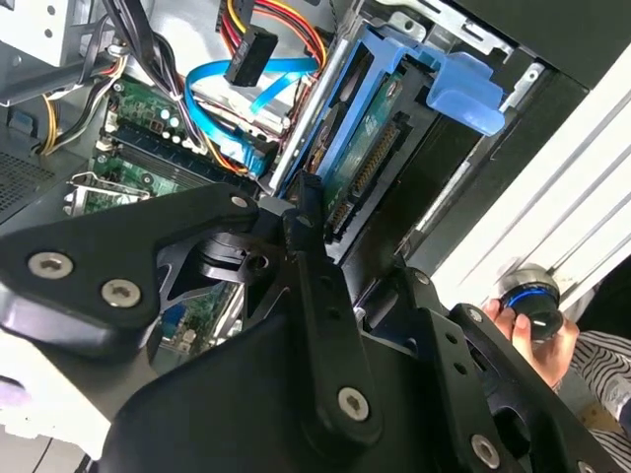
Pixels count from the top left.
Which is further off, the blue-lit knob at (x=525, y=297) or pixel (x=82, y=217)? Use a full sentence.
Of the blue-lit knob at (x=525, y=297) and pixel (x=82, y=217), the more remote from the camera is the blue-lit knob at (x=525, y=297).
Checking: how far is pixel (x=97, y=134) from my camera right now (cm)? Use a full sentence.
In camera coordinates, pixel (x=97, y=134) has a depth of 35.7 cm.
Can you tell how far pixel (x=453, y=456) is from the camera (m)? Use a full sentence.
Pixel (x=453, y=456) is at a depth of 0.064 m.
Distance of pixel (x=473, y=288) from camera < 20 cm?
No
